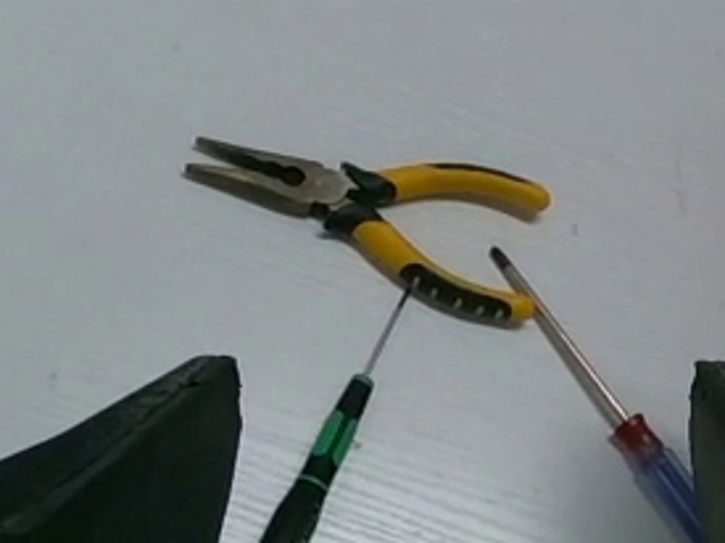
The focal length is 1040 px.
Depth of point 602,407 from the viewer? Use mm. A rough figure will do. Point 602,407 sits about 442 mm away.
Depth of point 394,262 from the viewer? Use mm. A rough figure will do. Point 394,262 sits about 451 mm away.
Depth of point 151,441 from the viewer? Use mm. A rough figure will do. Point 151,441 sits about 118 mm away.
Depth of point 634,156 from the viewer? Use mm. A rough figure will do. Point 634,156 sits about 515 mm away.
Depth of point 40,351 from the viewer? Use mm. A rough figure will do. Point 40,351 sits about 414 mm away.
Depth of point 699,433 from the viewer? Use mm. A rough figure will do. Point 699,433 sits about 135 mm away.
